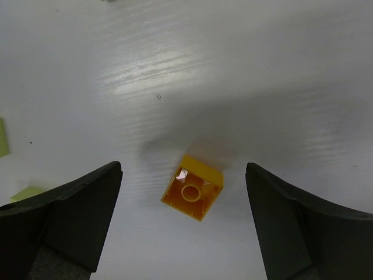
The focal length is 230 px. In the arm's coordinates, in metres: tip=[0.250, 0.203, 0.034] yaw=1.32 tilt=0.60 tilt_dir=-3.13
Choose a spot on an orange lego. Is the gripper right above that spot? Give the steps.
Orange lego: at (192, 195)
Where the gripper would land: (184, 163)
Offset right in the image ≈ 0.007 m
Offset up in the image ≈ -0.019 m
Image right, in the arm's axes = (cos(yaw), sin(yaw)) = (cos(1.32), sin(1.32)) = (0.248, 0.969)
Image up, in the arm's axes = (-sin(yaw), cos(yaw)) = (-0.969, 0.248)
Move = offset right × image right + offset up × image up = 0.007 × (0.248, 0.969) + (-0.019) × (-0.969, 0.248) = (0.020, 0.002) m
Goal = tip + move = (0.250, 0.203) + (0.020, 0.002) = (0.270, 0.205) m
Distance to move = √(0.020² + 0.002²) = 0.02010 m
Lined up (within 0.02 m)? 0.02010 ≥ 0.02, so no
